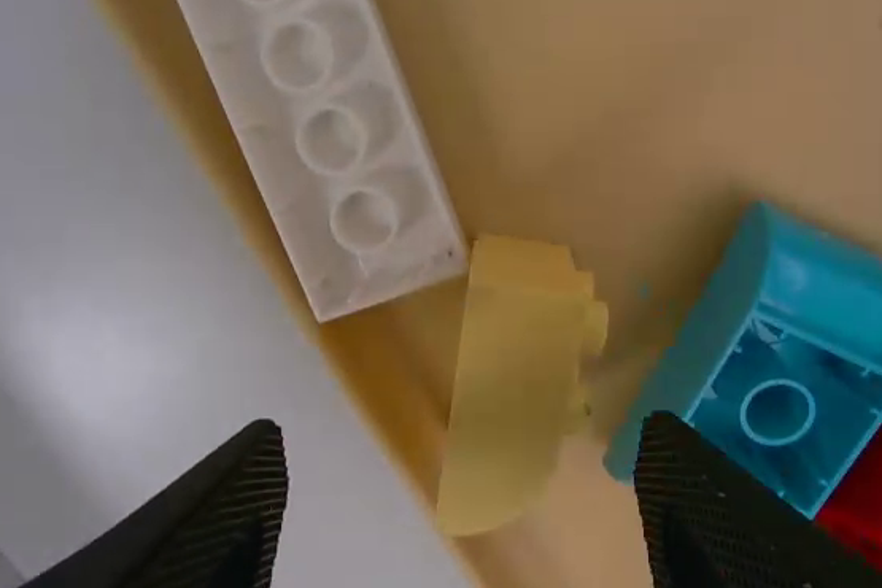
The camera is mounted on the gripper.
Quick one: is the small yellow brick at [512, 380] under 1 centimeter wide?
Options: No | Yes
No

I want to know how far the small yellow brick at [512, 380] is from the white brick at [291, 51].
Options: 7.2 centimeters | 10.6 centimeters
7.2 centimeters

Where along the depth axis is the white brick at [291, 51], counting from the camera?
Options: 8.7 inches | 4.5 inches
4.5 inches

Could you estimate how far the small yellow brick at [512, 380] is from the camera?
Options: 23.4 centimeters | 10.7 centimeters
10.7 centimeters

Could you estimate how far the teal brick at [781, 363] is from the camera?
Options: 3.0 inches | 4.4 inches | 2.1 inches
4.4 inches

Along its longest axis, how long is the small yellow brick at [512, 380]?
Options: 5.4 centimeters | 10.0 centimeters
5.4 centimeters

